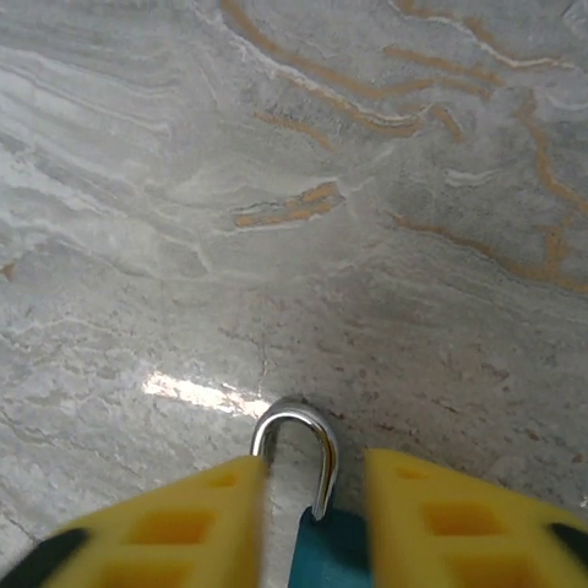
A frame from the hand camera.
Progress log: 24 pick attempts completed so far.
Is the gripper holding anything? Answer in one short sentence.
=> The fingers are apart around a teal padlock, with no clear grip on it.
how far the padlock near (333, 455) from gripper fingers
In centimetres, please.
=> 1.1 cm.
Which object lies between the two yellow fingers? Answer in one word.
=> Padlock
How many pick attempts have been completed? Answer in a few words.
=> 24 pick attempts
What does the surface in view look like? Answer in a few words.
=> Grey marble-patterned surface with tan veins
